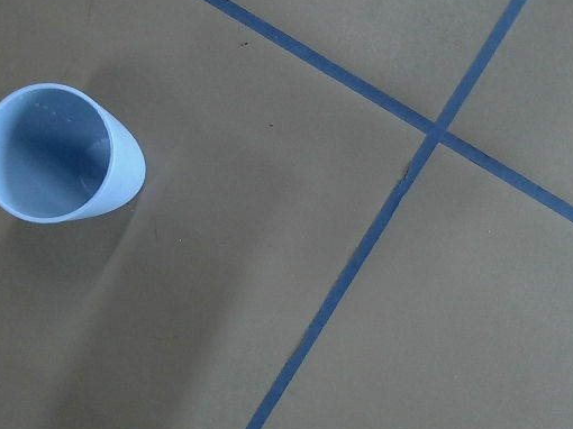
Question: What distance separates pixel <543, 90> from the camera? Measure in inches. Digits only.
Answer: 15

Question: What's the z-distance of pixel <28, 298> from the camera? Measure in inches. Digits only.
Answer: 16

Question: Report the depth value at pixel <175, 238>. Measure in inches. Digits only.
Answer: 15

